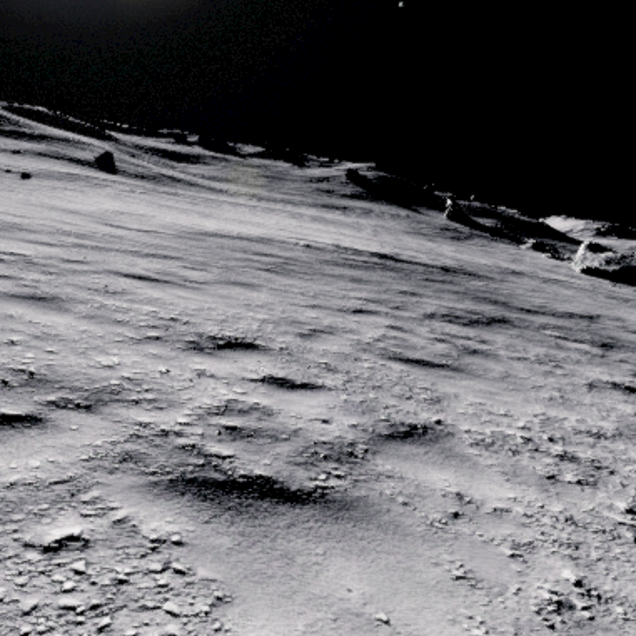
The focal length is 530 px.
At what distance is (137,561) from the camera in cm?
212

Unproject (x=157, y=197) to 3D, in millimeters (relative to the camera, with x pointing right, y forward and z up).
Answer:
(-8130, 26121, 6100)

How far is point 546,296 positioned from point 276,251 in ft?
31.6

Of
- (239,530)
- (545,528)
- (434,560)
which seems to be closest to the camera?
(239,530)

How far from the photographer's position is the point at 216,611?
6.49ft

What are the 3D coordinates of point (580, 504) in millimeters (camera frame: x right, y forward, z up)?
(1694, 3701, -1203)

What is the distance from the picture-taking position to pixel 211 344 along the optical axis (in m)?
5.39

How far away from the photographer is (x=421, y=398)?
5.23 m

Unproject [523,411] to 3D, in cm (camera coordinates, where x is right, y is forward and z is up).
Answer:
(203, 557, -91)

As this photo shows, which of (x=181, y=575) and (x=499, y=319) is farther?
(x=499, y=319)

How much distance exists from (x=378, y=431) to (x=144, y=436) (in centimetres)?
178

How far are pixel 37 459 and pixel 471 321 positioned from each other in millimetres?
9484

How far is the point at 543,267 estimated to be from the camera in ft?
123

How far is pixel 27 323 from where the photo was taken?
4722mm

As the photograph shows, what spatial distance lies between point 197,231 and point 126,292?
1029cm

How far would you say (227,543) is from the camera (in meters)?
2.37

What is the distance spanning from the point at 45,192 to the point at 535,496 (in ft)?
65.2

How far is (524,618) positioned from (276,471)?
137cm

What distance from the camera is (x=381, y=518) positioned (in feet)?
9.53

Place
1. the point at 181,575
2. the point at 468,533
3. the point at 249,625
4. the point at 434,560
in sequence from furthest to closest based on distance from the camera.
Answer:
the point at 468,533, the point at 434,560, the point at 181,575, the point at 249,625

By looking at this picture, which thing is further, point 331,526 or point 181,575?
point 331,526

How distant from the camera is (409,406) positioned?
491cm

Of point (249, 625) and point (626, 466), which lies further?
point (626, 466)
